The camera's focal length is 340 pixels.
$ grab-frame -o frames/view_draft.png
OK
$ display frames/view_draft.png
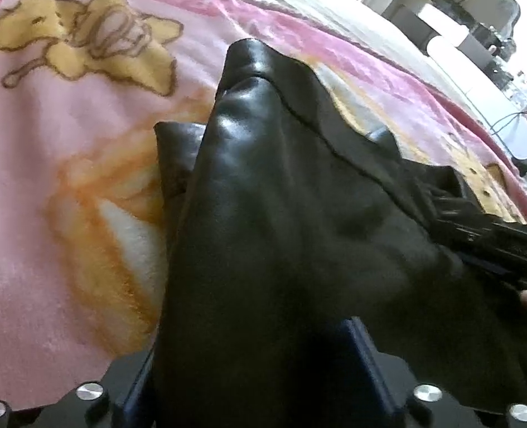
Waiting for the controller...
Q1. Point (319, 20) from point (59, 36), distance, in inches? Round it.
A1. 23 inches

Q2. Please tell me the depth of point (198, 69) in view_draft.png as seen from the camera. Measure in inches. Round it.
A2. 11 inches

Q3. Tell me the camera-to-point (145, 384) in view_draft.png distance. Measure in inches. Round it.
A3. 3 inches

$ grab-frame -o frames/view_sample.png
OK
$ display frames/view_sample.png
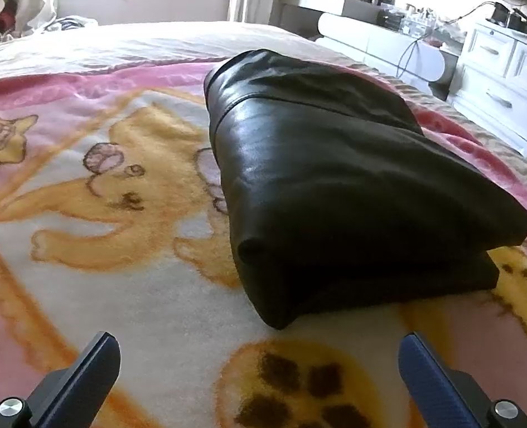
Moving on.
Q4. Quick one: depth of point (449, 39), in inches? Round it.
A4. 55 inches

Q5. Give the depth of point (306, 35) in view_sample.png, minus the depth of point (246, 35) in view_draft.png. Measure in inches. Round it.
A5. 89 inches

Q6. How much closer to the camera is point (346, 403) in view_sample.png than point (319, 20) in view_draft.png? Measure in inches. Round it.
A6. 19 inches

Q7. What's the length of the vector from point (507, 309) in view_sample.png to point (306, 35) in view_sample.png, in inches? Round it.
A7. 114 inches

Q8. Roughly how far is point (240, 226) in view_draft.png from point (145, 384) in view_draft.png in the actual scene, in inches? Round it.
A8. 2 inches

